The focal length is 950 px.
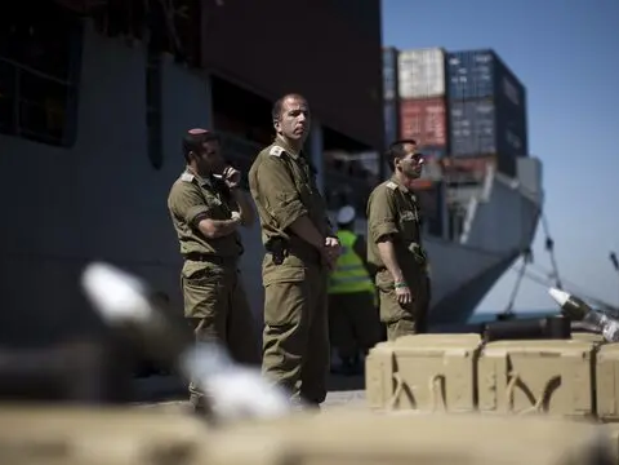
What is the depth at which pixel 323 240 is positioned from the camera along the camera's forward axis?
167 inches

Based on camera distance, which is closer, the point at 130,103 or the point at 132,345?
the point at 132,345

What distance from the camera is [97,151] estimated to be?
10.8 metres

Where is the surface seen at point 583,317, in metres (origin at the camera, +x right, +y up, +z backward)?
(1.39, -0.43, -4.85)

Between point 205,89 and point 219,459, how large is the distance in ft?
41.8

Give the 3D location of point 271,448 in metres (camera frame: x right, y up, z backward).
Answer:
(-0.06, -0.32, -1.40)

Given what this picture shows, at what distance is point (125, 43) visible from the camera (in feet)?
38.2

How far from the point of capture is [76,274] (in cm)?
972

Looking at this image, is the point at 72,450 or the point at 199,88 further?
the point at 199,88

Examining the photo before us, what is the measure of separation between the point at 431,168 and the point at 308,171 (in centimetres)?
3340

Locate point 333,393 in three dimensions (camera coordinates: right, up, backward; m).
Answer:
(0.19, -1.29, -7.64)

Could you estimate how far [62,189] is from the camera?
9.91m

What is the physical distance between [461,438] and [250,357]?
3415 millimetres

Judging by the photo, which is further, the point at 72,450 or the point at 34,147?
the point at 34,147

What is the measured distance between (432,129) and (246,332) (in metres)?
42.0

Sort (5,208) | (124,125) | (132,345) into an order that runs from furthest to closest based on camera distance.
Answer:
(124,125) → (5,208) → (132,345)

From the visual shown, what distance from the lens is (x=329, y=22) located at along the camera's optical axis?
20095mm

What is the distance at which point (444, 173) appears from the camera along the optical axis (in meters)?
37.7

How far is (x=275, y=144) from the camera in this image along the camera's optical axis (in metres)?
4.33

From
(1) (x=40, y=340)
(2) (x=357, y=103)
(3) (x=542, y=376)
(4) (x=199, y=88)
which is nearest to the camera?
(1) (x=40, y=340)

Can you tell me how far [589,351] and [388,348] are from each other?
0.71 meters

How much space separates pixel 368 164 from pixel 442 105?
743 inches

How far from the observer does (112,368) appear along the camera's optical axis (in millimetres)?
1843
